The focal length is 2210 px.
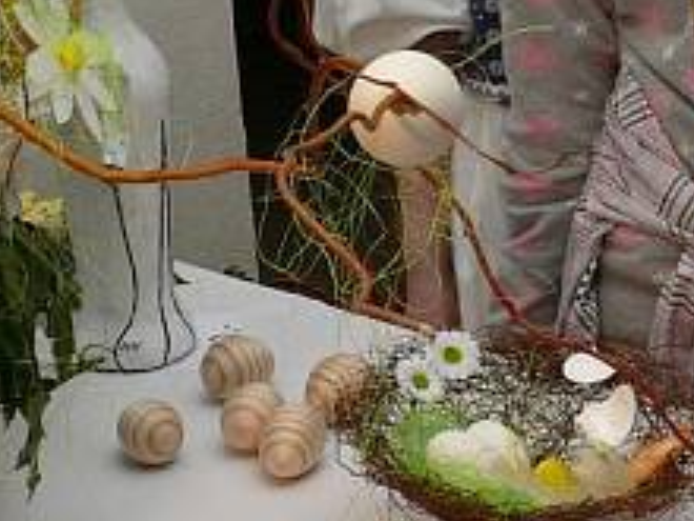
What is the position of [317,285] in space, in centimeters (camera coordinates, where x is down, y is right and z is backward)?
(2, -3, -204)

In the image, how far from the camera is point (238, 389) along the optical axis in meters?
1.55

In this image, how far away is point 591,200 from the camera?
5.56ft

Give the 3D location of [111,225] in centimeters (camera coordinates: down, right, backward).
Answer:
(-3, -17, -163)

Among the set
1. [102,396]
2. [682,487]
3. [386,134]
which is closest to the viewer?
[386,134]

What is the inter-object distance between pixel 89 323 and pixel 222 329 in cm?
11

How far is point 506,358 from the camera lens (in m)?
1.41

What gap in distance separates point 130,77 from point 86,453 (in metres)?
0.26

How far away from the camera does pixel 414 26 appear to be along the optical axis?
6.25ft

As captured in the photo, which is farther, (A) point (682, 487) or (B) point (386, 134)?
(A) point (682, 487)

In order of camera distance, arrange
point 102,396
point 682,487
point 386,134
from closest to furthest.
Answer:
point 386,134
point 682,487
point 102,396

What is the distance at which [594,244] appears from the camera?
1.68 meters

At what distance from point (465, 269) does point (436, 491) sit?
0.65 meters

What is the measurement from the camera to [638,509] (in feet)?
4.17

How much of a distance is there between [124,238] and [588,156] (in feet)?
1.21

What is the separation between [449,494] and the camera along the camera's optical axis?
1.28 metres

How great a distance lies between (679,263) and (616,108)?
0.43 feet

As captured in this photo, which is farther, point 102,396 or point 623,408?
point 102,396

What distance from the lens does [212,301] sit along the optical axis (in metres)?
1.77

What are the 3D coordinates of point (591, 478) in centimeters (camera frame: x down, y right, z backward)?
(13, 14, -131)

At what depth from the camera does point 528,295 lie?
5.82 feet

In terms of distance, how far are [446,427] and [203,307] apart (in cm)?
44

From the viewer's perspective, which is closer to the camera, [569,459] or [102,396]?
[569,459]
